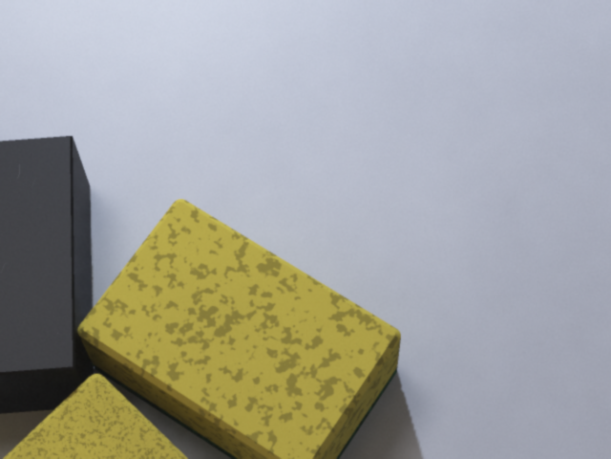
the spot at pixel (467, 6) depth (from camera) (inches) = 23.9
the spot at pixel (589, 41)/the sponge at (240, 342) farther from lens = spot at pixel (589, 41)
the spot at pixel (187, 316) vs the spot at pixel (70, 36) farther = spot at pixel (70, 36)
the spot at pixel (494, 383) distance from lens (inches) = 21.3
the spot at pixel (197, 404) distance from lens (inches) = 19.7
